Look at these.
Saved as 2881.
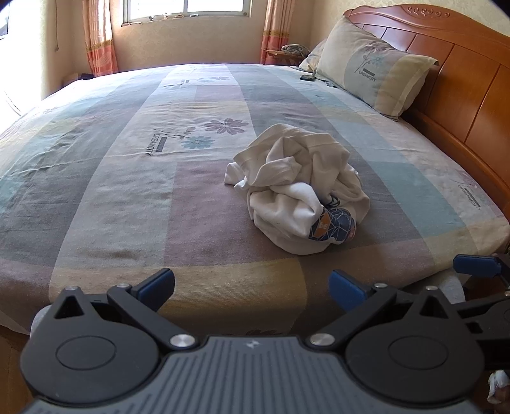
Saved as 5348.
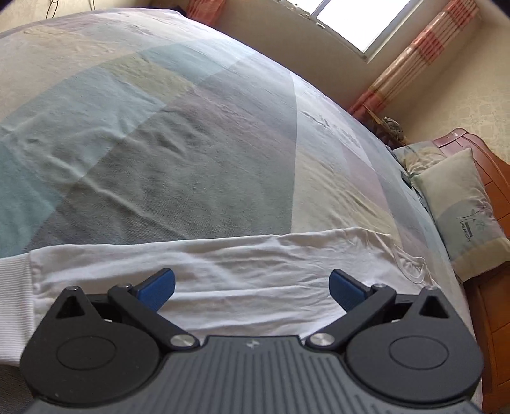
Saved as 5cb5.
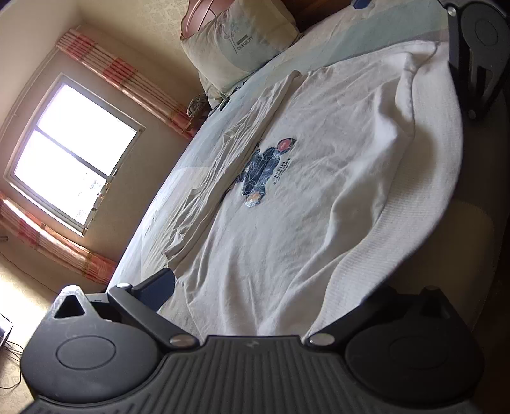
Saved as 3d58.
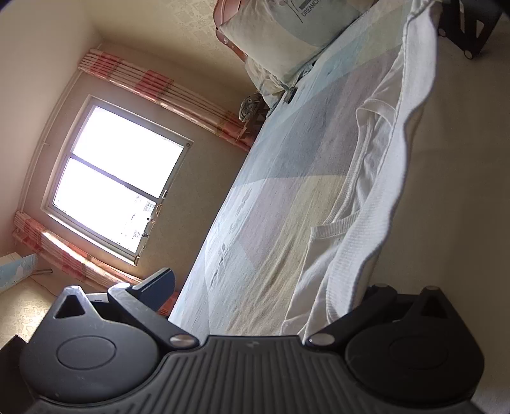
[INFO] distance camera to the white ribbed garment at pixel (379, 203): 0.125 meters
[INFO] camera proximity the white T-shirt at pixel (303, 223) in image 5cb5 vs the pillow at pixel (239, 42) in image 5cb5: the white T-shirt
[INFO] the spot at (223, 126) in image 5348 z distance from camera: 0.373 meters
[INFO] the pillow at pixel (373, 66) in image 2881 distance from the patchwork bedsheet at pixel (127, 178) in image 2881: 1.021 meters
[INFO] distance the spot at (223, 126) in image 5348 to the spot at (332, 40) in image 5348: 2.210 meters
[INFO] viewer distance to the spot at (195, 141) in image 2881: 0.502 meters
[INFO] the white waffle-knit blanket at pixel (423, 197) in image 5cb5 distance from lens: 0.104 meters
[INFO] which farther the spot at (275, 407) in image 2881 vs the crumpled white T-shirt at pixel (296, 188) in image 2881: the crumpled white T-shirt at pixel (296, 188) in image 2881
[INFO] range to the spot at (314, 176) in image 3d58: 0.338 meters
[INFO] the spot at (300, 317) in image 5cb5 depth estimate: 0.137 meters
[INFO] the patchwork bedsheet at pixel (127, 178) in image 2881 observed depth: 0.387 meters
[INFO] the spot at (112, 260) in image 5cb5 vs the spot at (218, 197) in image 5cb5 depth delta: 1.956 meters
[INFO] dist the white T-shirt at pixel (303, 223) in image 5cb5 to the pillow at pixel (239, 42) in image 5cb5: 0.934 meters
